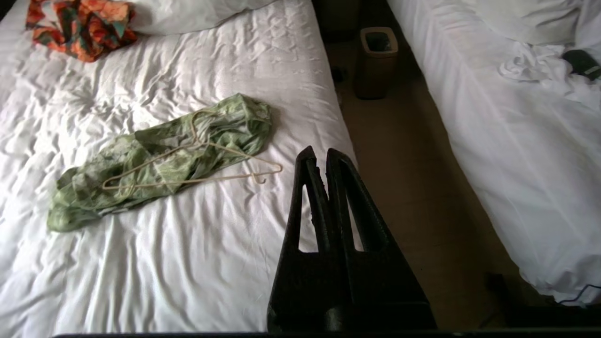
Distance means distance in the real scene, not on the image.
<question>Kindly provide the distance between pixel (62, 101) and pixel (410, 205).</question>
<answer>133.3 cm.</answer>
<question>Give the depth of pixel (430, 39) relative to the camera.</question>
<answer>122.0 cm.</answer>
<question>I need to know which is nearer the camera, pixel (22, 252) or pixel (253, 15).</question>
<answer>Pixel (22, 252).</answer>
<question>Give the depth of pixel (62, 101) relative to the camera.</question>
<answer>89.2 cm.</answer>
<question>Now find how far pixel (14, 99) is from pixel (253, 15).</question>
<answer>80.0 cm.</answer>
